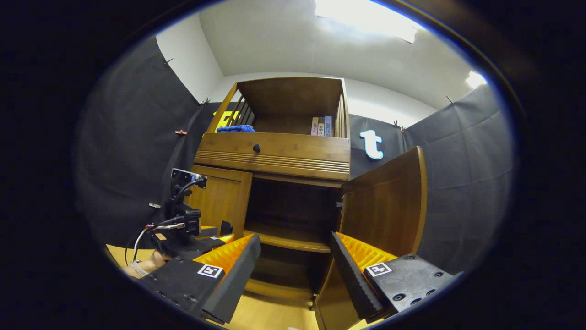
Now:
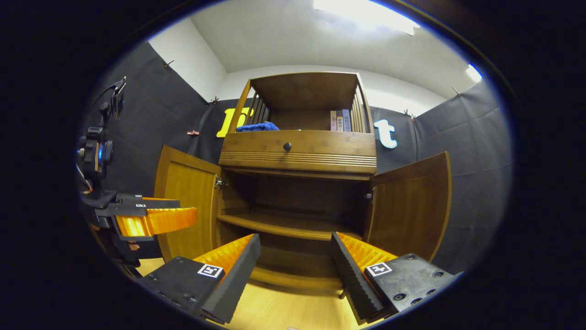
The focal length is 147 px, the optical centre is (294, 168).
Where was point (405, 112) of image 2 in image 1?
[395, 123]
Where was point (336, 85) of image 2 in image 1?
[320, 91]
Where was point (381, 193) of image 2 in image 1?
[350, 201]
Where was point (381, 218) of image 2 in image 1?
[348, 228]
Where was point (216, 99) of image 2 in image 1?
[207, 100]
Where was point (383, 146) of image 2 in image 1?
[368, 156]
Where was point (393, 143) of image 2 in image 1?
[379, 154]
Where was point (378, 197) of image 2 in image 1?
[347, 206]
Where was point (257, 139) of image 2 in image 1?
[231, 139]
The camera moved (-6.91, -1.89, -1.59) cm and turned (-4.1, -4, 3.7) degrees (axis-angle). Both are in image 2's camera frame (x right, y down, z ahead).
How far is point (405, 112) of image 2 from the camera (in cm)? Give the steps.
In image 1: (395, 123)
Lens distortion: too large to triangulate
Estimated depth ≈ 95.3 cm
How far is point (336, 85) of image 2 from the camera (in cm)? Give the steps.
In image 1: (320, 91)
Lens distortion: too large to triangulate
Estimated depth ≈ 66.3 cm
